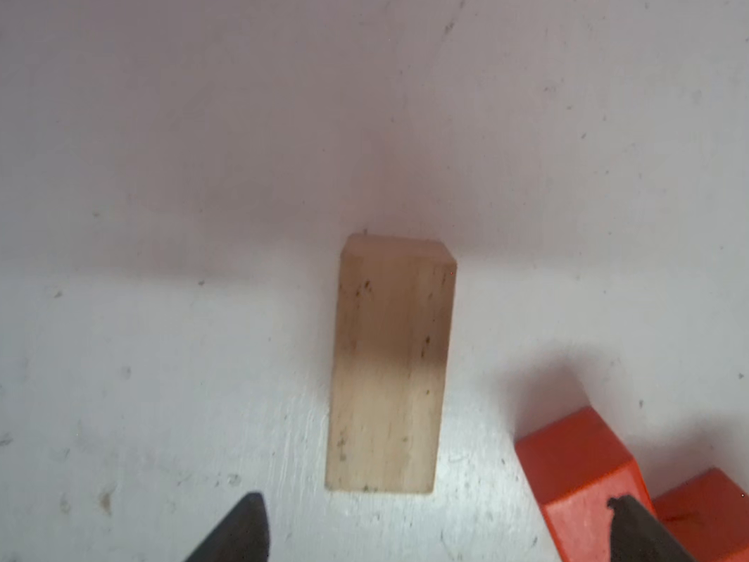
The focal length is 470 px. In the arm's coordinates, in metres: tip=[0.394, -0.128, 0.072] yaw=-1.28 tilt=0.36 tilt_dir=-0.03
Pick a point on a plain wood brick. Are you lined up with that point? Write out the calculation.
Plain wood brick: pixel (388, 362)
Spot straight below the gripper: (418, 441)
Gap right in the image ≈ -0.007 m
Gap up in the image ≈ 0.021 m
Image right, in the arm's axes = (cos(yaw), sin(yaw)) = (cos(-1.28), sin(-1.28)) = (0.287, -0.958)
Image up, in the arm's axes = (-sin(yaw), cos(yaw)) = (0.958, 0.287)
Move = gap right · image right + gap up · image up = -0.007 · (0.287, -0.958) + 0.021 · (0.958, 0.287) = (0.018, 0.013) m
New position = tip + move = (0.394, -0.128) + (0.018, 0.013) = (0.412, -0.115) m
Length of the move = √(0.018² + 0.013²) = 0.022 m
Lined up (within 0.02 m)? 0.022 ≥ 0.02, so no
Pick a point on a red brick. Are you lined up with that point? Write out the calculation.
Red brick: pixel (580, 498)
Spot straight below the gripper: (418, 441)
Gap right in the image ≈ 0.045 m
Gap up in the image ≈ -0.018 m
Image right, in the arm's axes = (cos(yaw), sin(yaw)) = (cos(-1.28), sin(-1.28)) = (0.287, -0.958)
Image up, in the arm's axes = (-sin(yaw), cos(yaw)) = (0.958, 0.287)
Move = gap right · image right + gap up · image up = 0.045 · (0.287, -0.958) + (-0.018) · (0.958, 0.287) = (-0.004, -0.048) m
New position = tip + move = (0.394, -0.128) + (-0.004, -0.048) = (0.390, -0.176) m
Length of the move = √((-0.004)² + (-0.048)²) = 0.048 m
Lined up (within 0.02 m)? 0.048 ≥ 0.02, so no
